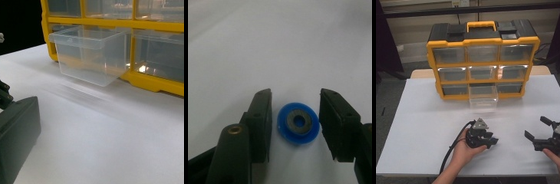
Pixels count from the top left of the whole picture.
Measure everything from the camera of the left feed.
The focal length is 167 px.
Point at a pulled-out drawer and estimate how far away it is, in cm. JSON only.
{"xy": [90, 53], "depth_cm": 26.1}
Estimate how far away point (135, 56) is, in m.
0.312
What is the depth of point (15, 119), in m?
0.068
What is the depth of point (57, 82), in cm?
35.7
